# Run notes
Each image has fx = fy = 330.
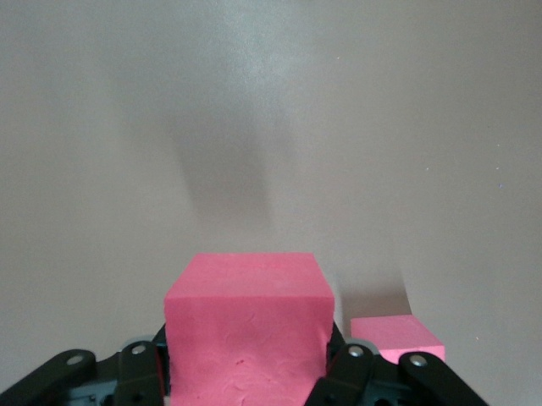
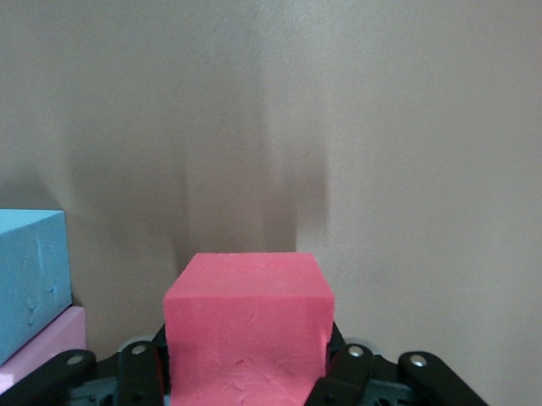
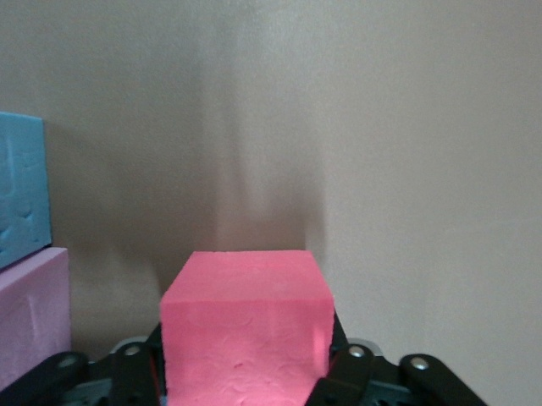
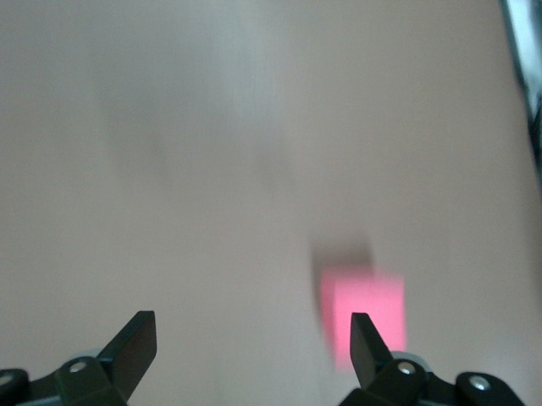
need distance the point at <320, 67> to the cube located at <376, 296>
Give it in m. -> 0.228 metres.
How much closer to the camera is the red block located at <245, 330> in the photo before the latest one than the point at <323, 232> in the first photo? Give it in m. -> 0.196 metres.
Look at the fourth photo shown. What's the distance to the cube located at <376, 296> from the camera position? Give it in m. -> 0.269 metres.
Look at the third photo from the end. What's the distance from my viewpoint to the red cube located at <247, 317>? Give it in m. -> 0.109 metres.
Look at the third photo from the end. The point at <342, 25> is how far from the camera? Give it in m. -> 0.179 metres.
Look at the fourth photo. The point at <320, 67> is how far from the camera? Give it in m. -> 0.333 metres.
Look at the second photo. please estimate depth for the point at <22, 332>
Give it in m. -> 0.158 metres.
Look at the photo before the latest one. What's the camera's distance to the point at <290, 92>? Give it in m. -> 0.161 metres.
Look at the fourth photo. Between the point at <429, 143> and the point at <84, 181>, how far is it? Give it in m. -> 0.349 metres.
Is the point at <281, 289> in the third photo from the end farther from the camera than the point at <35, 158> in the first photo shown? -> Nope.
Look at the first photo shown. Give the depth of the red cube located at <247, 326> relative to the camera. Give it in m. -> 0.110 metres.
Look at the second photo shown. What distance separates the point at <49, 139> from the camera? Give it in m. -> 0.183 metres.
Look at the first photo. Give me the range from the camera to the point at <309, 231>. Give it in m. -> 0.303 metres.
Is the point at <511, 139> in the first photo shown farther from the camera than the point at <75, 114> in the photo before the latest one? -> Yep.
